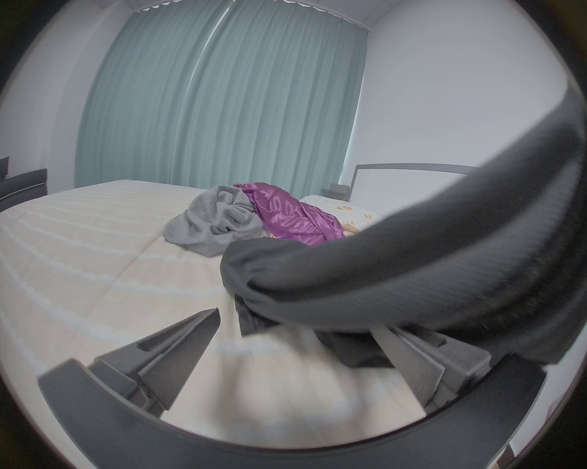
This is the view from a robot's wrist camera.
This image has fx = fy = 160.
What's the range from the camera to point <282, 155> in cm? Tell me briefly.
Approximately 139.9cm.
Work out how far point <276, 373> is from the camera's viewpoint. Use cm. Tell me briefly.
Estimated at 11.0cm.
What's the z-distance of point <296, 91> from the camera in cm? Tell me briefly.
119.3cm from the camera.
Can you tell how far point <320, 198> is from the camera in cm? Answer in a sentence.
That's 101.4cm.
Is point <312, 152> more distant from the camera than 290cm?
No
